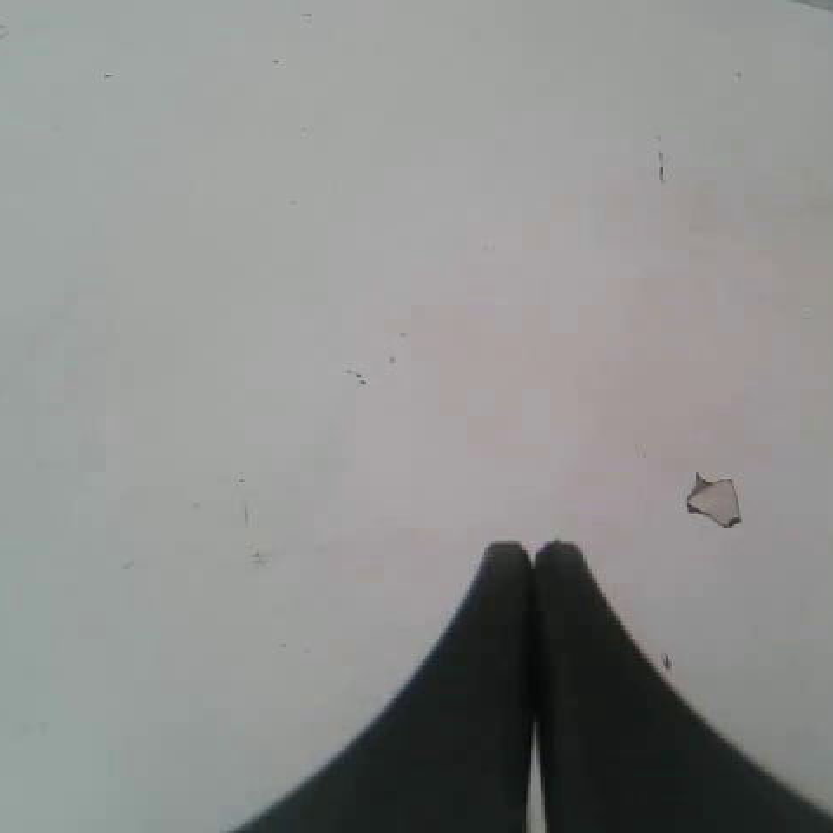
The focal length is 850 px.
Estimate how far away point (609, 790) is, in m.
0.064
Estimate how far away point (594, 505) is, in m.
0.301
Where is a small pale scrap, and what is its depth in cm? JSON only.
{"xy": [708, 498], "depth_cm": 31.6}
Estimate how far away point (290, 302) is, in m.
0.332
